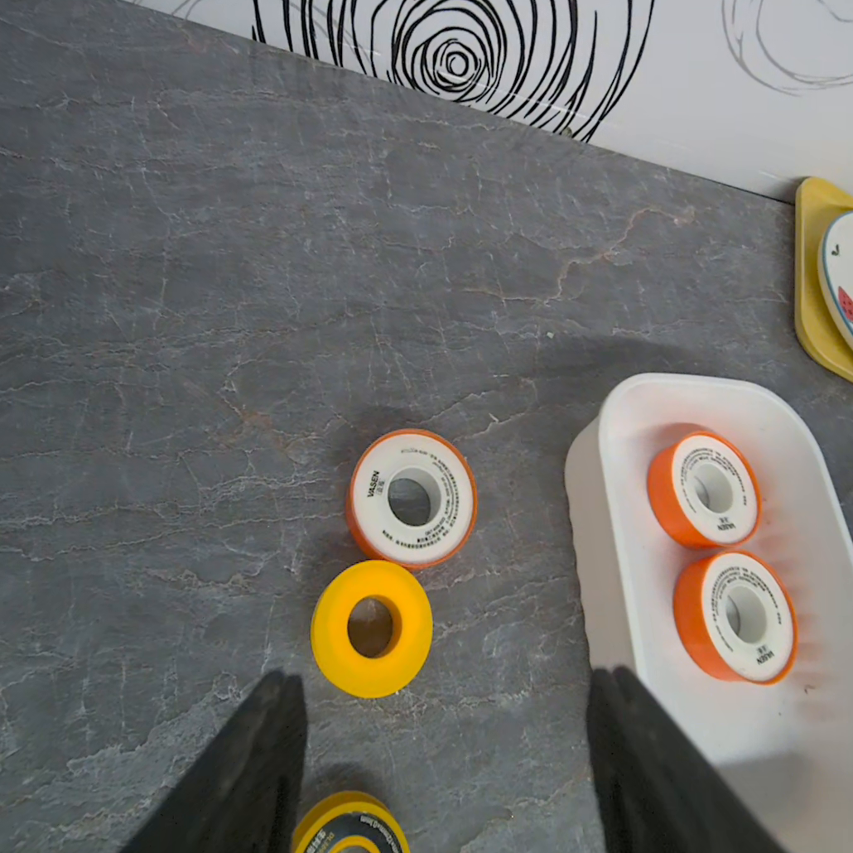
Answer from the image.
Q1. Tell me how far the end effector's fingertips are from the yellow spool at (x=372, y=628).
A1. 212 mm from the fingertips.

